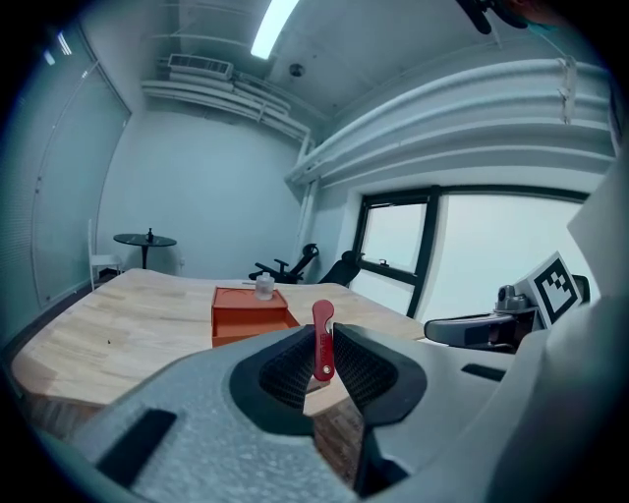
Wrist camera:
Comparing how far the point at (x=296, y=119) and the point at (x=335, y=289) are from the camera, the farther is the point at (x=296, y=119).
The point at (x=231, y=198) lies at roughly 192cm from the camera.
The point at (x=195, y=198) lies at roughly 165cm from the camera.
In camera coordinates, the point at (x=435, y=291) has a depth of 107cm.
